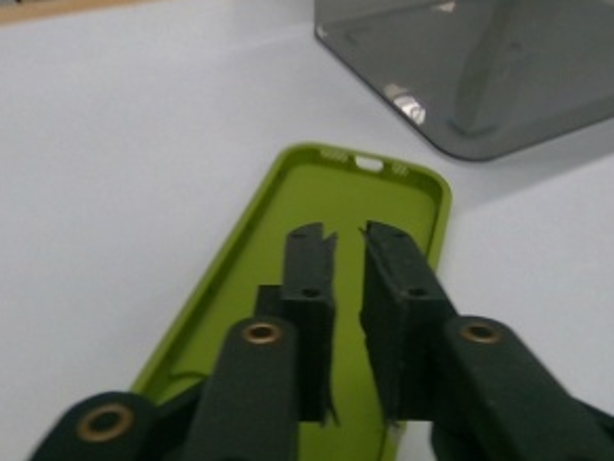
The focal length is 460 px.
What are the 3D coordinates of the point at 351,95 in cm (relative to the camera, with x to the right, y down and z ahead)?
(2.5, -7.6, 25.8)

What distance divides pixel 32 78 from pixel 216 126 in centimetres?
12.7

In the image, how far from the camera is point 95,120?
240 mm

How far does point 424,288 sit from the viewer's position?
0.08 m

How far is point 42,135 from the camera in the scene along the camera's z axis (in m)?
0.23

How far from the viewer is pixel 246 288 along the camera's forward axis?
16.9 centimetres

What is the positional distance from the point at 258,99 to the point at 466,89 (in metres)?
0.12

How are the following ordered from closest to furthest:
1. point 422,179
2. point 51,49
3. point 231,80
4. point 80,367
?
point 80,367
point 422,179
point 231,80
point 51,49

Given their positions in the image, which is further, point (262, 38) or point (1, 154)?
point (262, 38)

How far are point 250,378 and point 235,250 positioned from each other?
119 mm

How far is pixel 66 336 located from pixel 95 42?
0.22m

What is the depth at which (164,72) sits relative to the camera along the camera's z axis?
10.79 inches

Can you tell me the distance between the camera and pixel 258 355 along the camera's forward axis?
2.57 inches

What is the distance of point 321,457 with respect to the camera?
13.2 cm

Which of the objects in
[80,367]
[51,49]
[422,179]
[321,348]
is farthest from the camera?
[51,49]

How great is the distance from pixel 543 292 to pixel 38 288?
191 mm

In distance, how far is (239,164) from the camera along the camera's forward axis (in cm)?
21.8

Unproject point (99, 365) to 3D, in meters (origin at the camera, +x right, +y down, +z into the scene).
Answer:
(-0.069, 0.045, 0.150)

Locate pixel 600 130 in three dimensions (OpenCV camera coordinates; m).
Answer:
(0.153, -0.052, 0.239)

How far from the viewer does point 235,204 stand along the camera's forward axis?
0.20 meters

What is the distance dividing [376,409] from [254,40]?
248 mm

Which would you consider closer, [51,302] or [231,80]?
[51,302]
